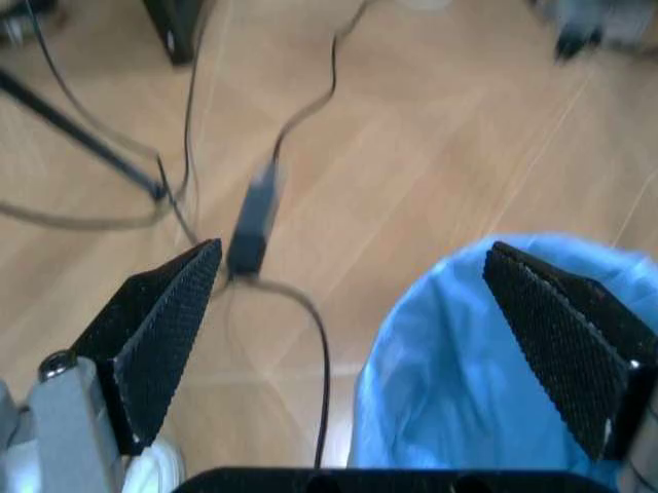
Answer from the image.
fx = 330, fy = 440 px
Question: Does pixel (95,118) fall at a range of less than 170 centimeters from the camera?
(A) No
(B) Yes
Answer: B

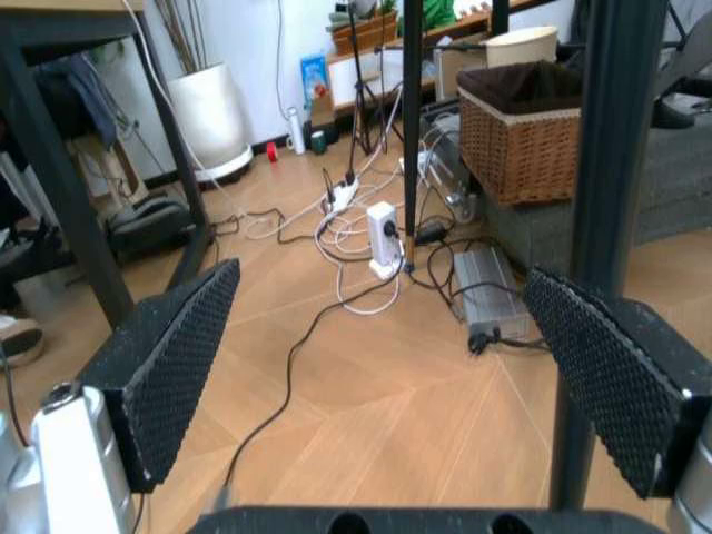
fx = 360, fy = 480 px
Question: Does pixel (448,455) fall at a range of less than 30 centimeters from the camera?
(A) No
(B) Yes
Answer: A

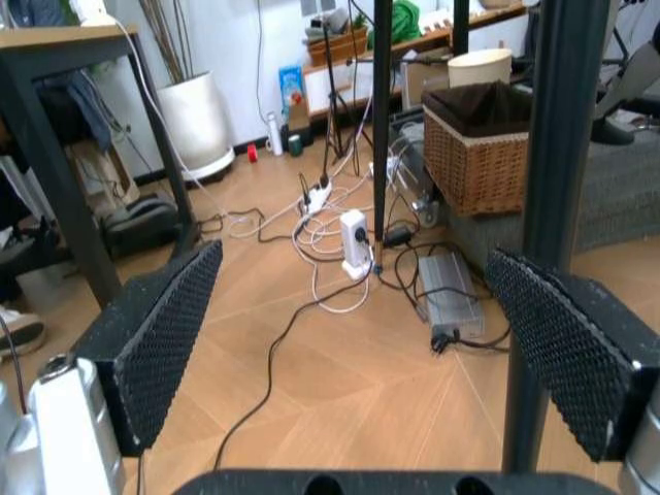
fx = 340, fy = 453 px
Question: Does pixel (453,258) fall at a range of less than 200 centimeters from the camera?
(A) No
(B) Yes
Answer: B

